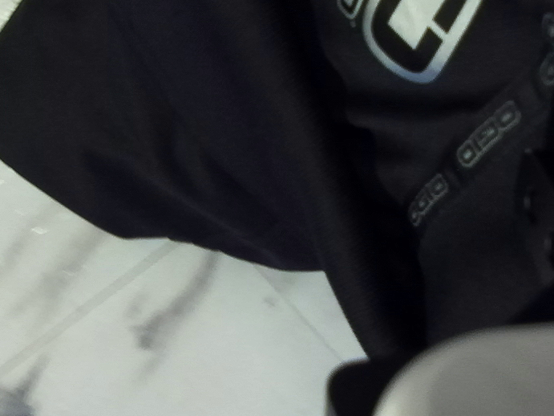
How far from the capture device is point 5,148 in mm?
339

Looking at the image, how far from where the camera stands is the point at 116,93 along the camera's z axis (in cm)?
31.3

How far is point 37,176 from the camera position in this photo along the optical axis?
34.0 cm

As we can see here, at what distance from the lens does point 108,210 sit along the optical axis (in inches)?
13.40

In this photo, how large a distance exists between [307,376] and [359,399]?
0.990 ft

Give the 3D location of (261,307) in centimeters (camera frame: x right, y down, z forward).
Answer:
(-0.7, 4.4, 38.6)

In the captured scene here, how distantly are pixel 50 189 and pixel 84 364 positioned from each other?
10.0cm

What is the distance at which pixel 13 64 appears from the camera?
0.33 m

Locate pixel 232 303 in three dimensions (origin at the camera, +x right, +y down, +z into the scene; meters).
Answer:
(-0.020, 0.042, 0.385)

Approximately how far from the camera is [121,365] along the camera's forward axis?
1.320 feet

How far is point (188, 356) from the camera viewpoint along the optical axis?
398 millimetres

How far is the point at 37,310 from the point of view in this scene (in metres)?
0.39

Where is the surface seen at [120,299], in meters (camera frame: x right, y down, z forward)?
(-0.071, 0.041, 0.388)

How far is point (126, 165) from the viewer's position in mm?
322

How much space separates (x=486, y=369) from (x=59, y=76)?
27.1 cm
